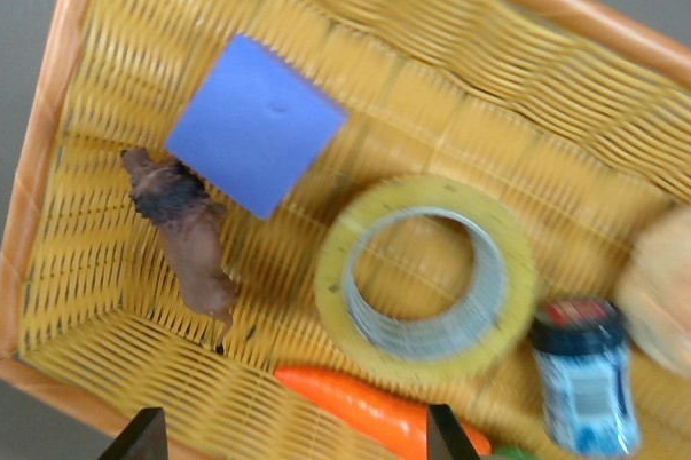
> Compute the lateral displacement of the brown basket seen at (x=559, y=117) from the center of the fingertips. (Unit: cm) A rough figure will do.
right 13 centimetres
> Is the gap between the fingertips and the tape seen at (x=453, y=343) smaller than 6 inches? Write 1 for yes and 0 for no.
1
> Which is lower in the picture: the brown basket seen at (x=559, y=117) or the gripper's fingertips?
the gripper's fingertips
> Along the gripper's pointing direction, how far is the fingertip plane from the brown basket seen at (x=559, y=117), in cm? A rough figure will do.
8 centimetres
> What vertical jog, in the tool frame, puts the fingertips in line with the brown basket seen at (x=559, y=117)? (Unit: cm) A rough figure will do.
up 12 centimetres
